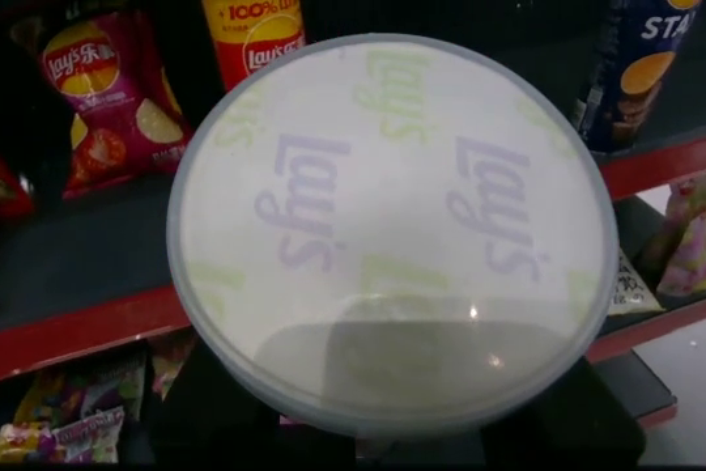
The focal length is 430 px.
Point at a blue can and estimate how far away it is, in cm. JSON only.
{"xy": [646, 24], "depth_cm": 36.5}
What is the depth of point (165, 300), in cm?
33.6
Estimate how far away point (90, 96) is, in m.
0.419
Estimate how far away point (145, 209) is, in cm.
43.0
